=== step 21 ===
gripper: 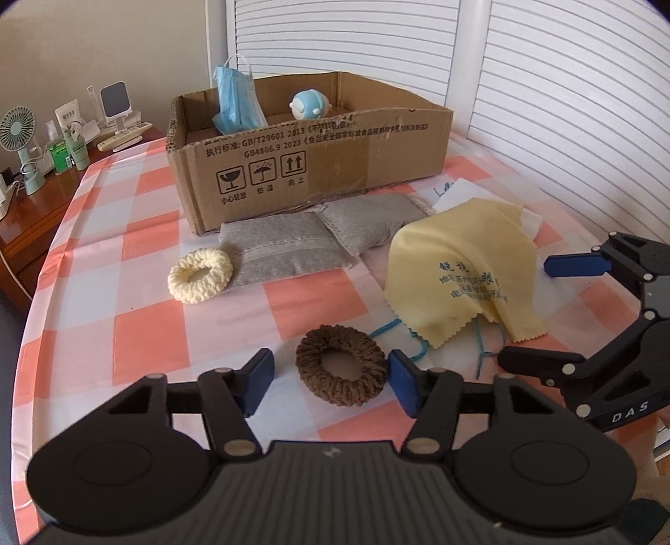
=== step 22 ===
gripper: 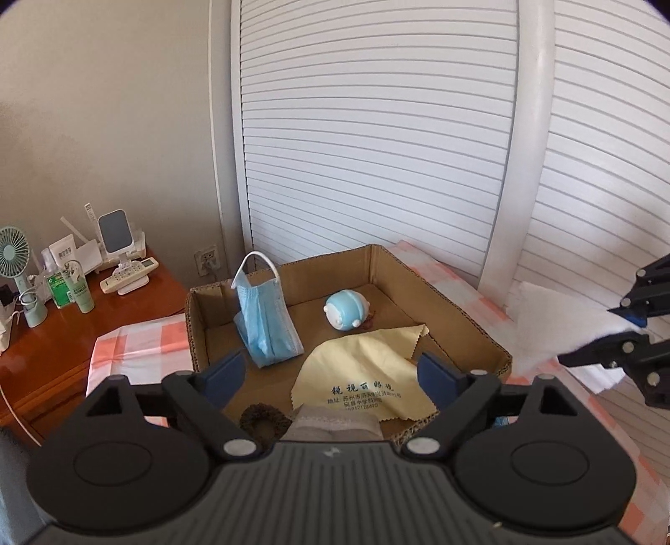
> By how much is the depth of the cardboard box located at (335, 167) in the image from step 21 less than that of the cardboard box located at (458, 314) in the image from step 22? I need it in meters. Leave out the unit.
0.053
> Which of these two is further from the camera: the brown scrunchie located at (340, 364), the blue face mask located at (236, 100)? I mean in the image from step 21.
blue face mask
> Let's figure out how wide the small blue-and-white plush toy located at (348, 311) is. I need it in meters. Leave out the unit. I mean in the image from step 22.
0.049
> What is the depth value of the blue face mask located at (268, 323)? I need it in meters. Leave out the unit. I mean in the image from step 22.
0.297
